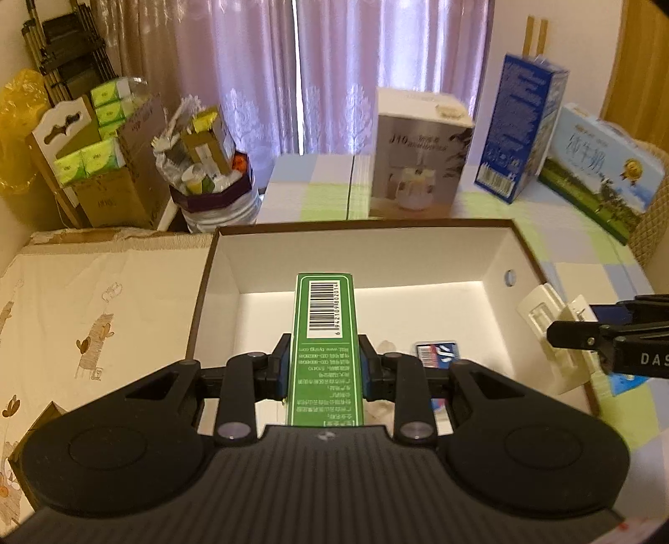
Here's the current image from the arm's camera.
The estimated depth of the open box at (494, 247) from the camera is 34 centimeters.
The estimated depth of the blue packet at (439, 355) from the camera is 30 centimeters.
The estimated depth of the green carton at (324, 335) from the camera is 12 centimeters.
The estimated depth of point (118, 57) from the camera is 106 centimeters.
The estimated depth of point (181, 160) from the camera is 89 centimeters.
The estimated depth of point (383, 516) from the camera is 4 centimeters.
